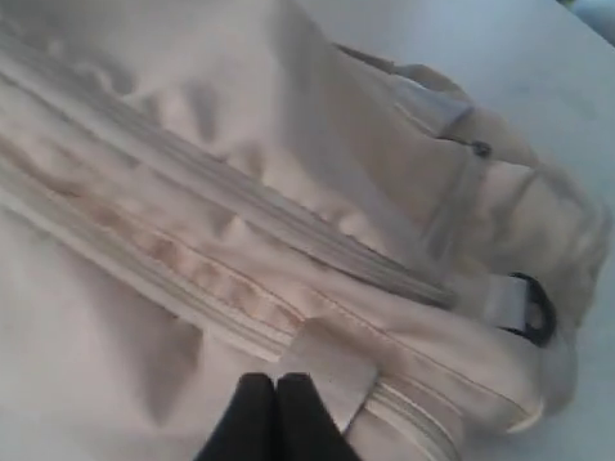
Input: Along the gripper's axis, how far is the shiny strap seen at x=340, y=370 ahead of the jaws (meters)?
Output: About 0.118 meters along the axis.
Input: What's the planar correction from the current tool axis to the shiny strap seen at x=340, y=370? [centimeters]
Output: Move 2.8 centimeters right and 6.0 centimeters down.
